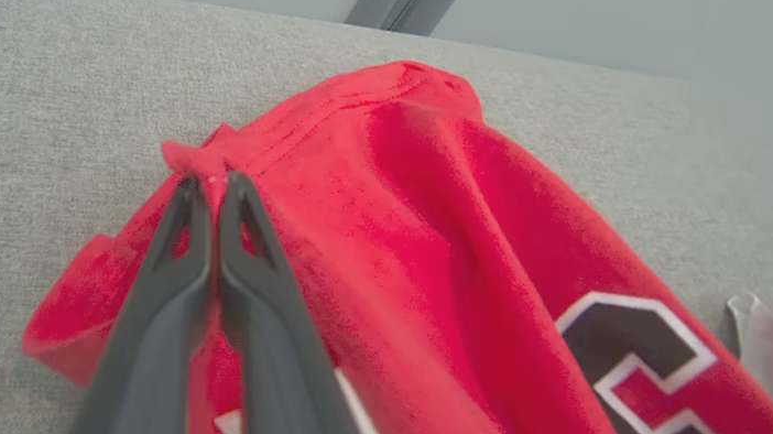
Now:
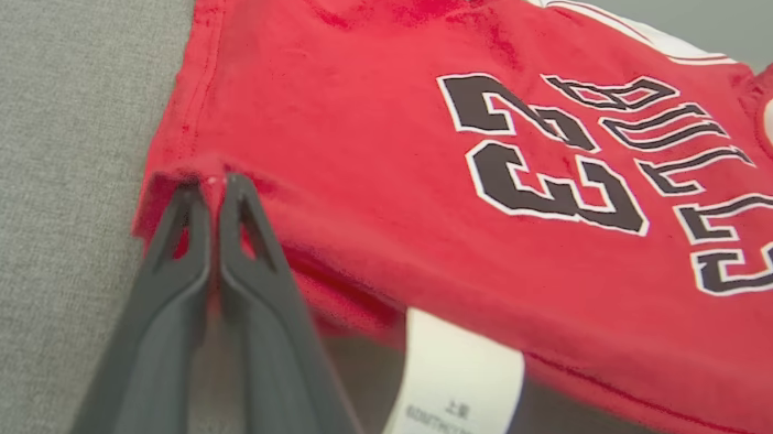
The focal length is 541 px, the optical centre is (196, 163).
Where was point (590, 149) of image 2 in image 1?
out of view
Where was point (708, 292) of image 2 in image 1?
out of view
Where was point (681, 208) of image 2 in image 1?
out of view
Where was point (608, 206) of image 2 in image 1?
out of view
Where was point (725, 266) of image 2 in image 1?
out of view
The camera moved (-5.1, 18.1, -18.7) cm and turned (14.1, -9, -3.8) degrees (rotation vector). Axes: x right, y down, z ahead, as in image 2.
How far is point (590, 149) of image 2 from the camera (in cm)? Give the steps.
In image 1: out of view, so can't triangulate
Estimated depth ≈ 26.6 cm
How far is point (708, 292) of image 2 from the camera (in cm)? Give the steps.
In image 1: out of view, so can't triangulate
Estimated depth ≈ 20.7 cm
